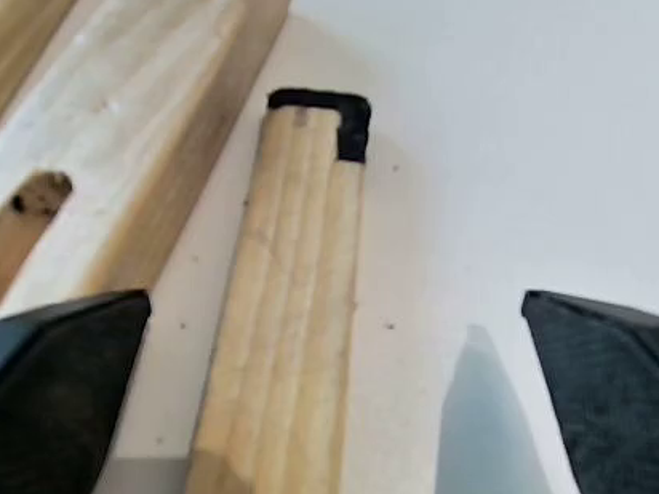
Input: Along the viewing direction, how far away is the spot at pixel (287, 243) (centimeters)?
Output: ~10.9 cm
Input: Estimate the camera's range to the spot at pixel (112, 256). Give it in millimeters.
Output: ~99 mm
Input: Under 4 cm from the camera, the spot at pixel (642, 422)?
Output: no
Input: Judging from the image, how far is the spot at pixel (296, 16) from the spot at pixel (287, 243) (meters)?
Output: ~0.092 m
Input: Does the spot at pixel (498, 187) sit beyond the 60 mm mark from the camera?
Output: yes
